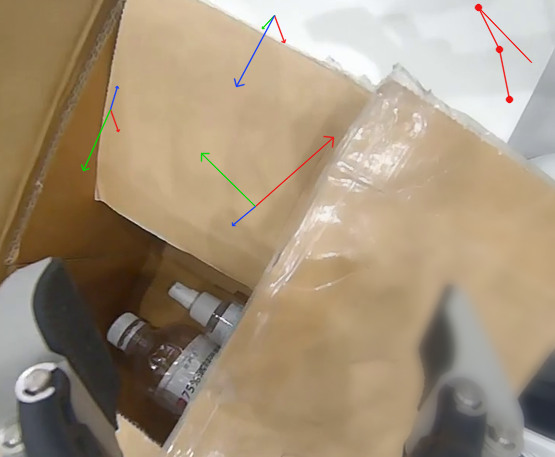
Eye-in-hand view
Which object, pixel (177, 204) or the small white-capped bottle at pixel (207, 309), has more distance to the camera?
The small white-capped bottle at pixel (207, 309)
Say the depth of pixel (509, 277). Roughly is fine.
6 inches
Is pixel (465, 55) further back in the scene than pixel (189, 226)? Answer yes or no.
Yes
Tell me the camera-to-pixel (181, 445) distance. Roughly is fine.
6 inches
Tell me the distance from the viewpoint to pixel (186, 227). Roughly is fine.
8 inches
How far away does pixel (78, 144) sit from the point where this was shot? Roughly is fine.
8 inches
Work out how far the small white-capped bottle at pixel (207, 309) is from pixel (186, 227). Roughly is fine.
4 inches
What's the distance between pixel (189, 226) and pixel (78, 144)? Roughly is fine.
3 inches
